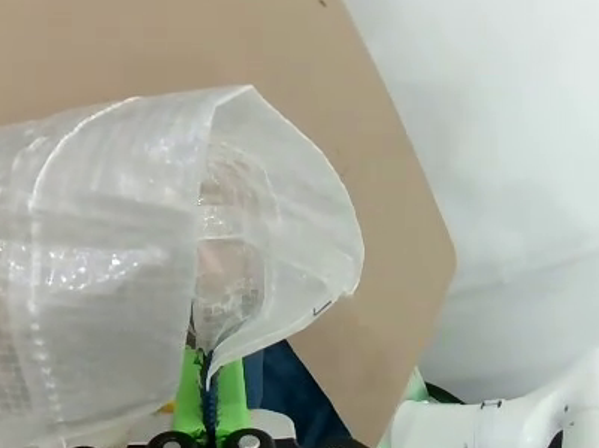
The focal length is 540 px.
camera-to-surface at <566, 127> distance (millimetres):
1121
lens-to-surface at <556, 239> distance (millimetres):
1223
distance from the surface at <341, 173> to the surface at <508, 150> (millimetres):
737
the surface at <553, 191> depth from viewpoint (millimetres):
1190
lens-to-surface at <341, 173> distance (millimetres):
637
closest between the surface at <407, 333> and the surface at <508, 150>:
surface at <407, 333>
viewer distance to the surface at <528, 33> (millimetres):
1093
